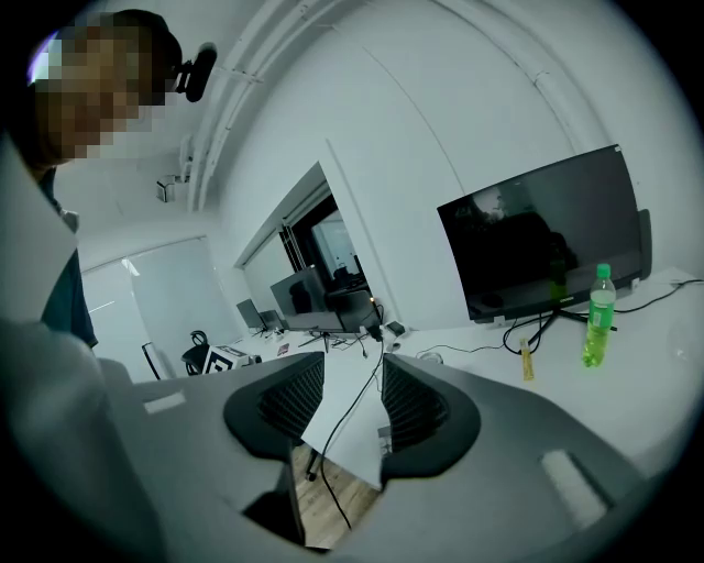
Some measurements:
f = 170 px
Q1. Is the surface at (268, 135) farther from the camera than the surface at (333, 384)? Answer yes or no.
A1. Yes.

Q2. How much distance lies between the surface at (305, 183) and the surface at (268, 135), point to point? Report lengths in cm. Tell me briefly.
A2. Somewhere around 64.3 cm.

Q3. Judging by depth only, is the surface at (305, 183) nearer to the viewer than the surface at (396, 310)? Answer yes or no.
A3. No.

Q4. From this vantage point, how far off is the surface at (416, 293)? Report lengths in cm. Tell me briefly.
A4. The camera is 76.2 cm from the surface at (416, 293).

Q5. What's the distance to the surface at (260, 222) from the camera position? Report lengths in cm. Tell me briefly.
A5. That's 139.5 cm.

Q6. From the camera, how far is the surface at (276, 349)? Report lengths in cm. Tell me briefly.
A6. The camera is 119.6 cm from the surface at (276, 349).

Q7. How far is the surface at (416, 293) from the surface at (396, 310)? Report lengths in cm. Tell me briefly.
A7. Roughly 15.1 cm in a straight line.

